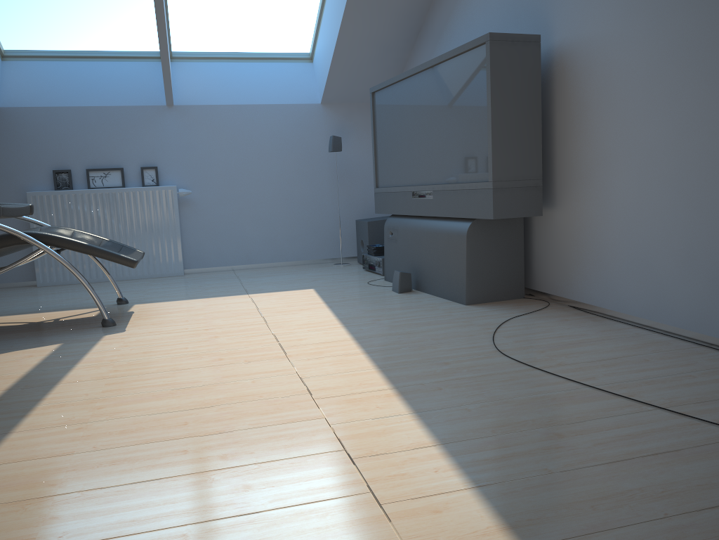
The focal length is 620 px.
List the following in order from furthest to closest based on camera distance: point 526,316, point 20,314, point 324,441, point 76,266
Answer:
point 76,266, point 20,314, point 526,316, point 324,441

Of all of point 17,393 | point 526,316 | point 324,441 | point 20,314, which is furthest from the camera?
point 20,314

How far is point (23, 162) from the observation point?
5.24 m

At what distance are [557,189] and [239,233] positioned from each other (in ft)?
10.6

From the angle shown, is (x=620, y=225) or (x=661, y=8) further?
(x=620, y=225)

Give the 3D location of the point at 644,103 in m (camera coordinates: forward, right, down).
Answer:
(2.72, 1.24, -0.73)

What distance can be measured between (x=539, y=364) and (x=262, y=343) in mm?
1249

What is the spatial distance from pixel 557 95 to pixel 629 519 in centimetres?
259

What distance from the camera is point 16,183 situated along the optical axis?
5244 millimetres

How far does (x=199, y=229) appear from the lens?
18.6ft

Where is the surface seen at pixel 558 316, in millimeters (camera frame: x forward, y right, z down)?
(3162, 1011, 234)

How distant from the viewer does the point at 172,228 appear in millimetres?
5495

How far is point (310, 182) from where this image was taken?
590cm

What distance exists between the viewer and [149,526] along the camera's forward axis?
1.31 metres

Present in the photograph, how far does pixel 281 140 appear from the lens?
5785 mm

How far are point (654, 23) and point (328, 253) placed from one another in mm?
3828

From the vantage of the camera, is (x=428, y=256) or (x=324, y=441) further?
(x=428, y=256)

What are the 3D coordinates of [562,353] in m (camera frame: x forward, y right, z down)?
(2.48, 0.81, 0.33)

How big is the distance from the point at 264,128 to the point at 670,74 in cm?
386

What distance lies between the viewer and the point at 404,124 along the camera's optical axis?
13.9ft

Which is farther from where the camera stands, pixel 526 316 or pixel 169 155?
pixel 169 155

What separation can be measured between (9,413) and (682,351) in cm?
245

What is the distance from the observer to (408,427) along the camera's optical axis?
179 centimetres
